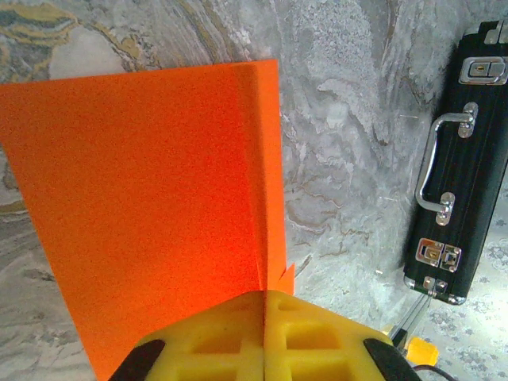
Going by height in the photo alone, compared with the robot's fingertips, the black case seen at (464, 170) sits higher.
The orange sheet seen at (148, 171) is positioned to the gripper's left.
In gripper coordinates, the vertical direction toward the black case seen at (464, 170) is down.
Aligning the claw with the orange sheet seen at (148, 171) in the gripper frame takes 35 millimeters left and 36 millimeters up.
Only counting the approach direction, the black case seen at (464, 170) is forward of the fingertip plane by 233 millimeters.
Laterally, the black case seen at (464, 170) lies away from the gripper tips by 211 millimeters right.
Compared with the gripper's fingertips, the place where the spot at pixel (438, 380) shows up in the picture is lower.
